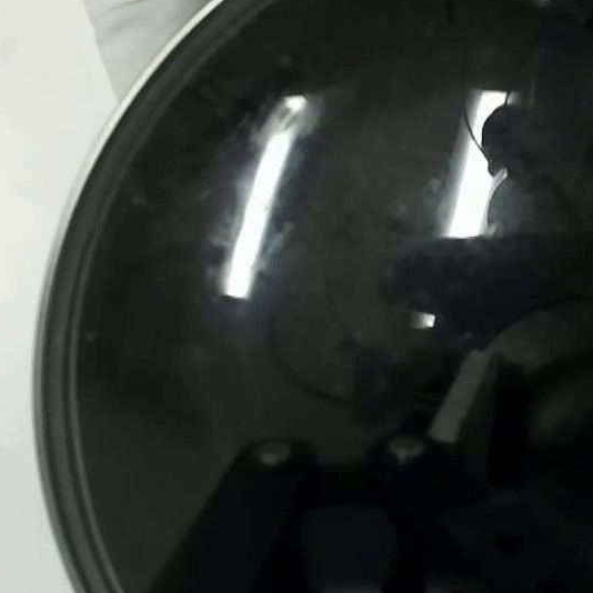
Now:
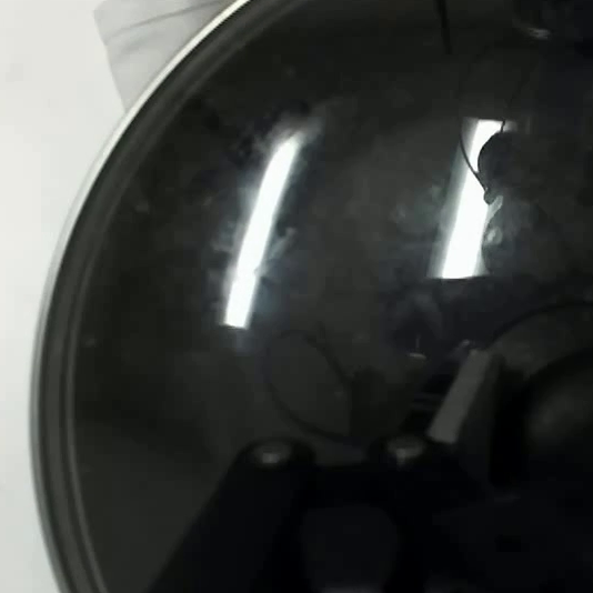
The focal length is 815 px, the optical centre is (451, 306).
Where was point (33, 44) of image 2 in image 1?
[23, 24]
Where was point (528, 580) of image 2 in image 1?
on the gripper
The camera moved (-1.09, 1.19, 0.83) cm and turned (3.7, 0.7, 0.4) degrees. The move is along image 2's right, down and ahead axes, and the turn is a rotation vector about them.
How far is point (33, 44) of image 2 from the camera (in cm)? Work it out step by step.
In image 1: (23, 24)
Lens distortion: small
Corrected for the turn = (23, 24) rotated by (-3.7, -0.7, -0.4) degrees = (17, 83)
Shift in y = 83 − 44 = 39 px
Pixels from centre = 83 − 306 = -223 px
Depth = (focal length × move down − pixels from centre × move ahead) ÷ shift = (815 × 1.19 − (-223) × 0.83) ÷ 39 = (969.85 − (-185.09)) ÷ 39 = 1154.94 ÷ 39 = 29.6 cm
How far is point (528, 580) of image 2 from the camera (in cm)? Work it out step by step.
In image 1: it moves with the camera, so can't triangulate
Depth by eye ≈ 8.6 cm
